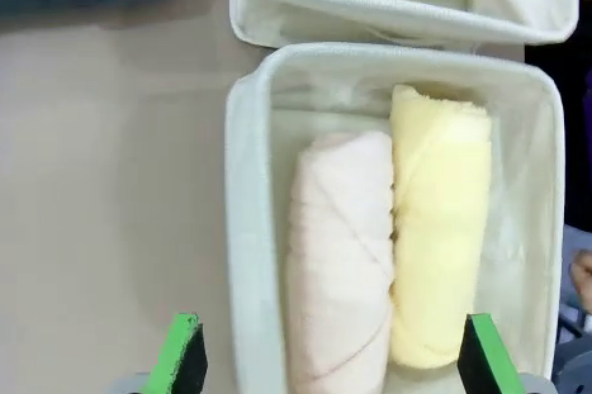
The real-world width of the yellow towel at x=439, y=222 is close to 6.9 cm.
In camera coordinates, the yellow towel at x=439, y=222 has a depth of 32.6 cm.
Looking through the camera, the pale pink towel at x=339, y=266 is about 32.0 cm away.
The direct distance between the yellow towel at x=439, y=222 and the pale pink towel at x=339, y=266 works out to 7.9 cm.
